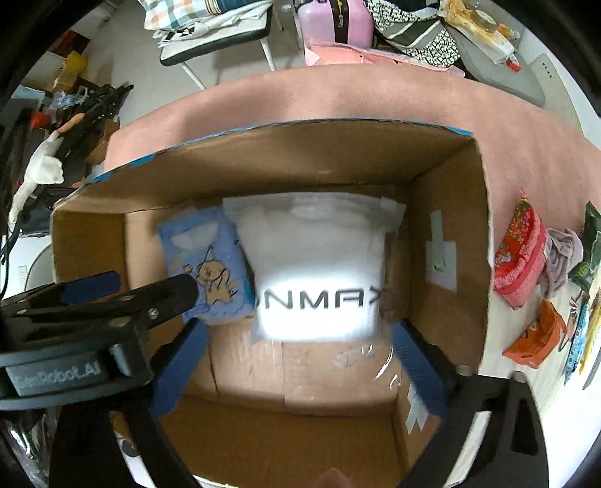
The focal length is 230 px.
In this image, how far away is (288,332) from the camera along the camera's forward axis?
5.55 inches

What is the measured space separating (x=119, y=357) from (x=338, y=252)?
115 millimetres

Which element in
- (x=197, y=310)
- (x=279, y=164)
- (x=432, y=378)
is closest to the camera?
(x=432, y=378)

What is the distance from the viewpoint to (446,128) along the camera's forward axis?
0.232 ft

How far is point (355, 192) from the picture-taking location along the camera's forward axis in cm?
16.9

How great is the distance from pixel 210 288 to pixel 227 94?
190 millimetres

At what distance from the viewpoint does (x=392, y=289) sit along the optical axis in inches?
6.89

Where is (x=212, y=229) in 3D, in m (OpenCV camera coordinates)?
(-0.066, -0.018, 0.170)

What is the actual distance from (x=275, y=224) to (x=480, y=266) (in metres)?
0.114

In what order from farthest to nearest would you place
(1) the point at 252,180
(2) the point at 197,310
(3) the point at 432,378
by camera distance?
(2) the point at 197,310, (1) the point at 252,180, (3) the point at 432,378

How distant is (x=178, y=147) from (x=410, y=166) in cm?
12.5

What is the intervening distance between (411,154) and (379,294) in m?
0.083

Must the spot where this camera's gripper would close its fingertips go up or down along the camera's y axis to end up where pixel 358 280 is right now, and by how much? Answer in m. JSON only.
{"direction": "up", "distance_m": 0.021}

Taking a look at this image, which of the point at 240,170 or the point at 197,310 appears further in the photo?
the point at 197,310

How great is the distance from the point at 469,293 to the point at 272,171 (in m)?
0.130

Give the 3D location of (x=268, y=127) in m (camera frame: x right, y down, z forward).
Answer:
(-0.012, -0.049, 0.081)

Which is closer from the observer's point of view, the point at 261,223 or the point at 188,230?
the point at 261,223

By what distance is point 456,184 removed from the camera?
0.094 meters

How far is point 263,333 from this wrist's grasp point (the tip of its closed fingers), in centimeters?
3.3

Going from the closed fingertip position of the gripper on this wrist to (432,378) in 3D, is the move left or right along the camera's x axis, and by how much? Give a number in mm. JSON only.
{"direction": "right", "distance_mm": 51}

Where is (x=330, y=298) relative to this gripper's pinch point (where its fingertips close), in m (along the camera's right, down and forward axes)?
(0.017, -0.011, 0.001)

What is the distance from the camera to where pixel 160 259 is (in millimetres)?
203

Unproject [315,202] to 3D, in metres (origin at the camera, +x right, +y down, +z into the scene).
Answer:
(0.010, -0.031, 0.140)

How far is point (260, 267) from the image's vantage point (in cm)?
13.7

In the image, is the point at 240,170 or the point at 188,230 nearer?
the point at 240,170

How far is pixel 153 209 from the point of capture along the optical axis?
199 millimetres

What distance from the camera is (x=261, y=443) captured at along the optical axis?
159 mm
